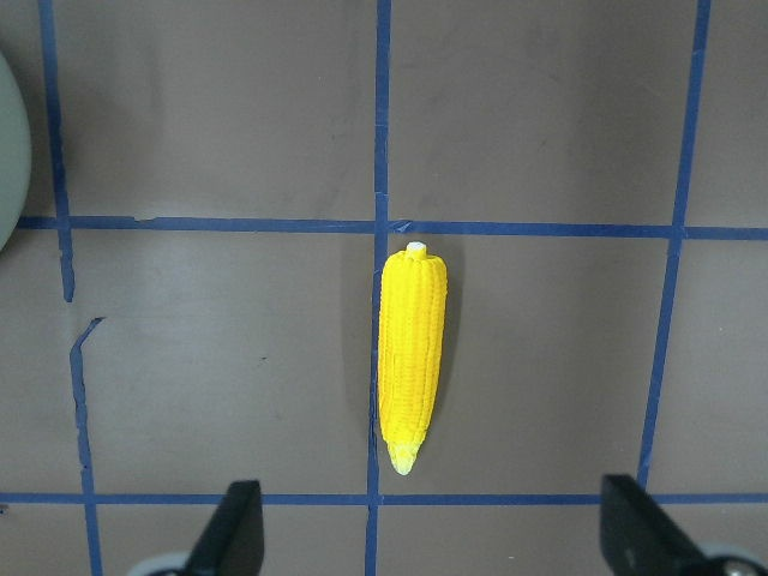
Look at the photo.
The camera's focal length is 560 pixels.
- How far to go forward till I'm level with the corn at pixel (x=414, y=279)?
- approximately 0.243m
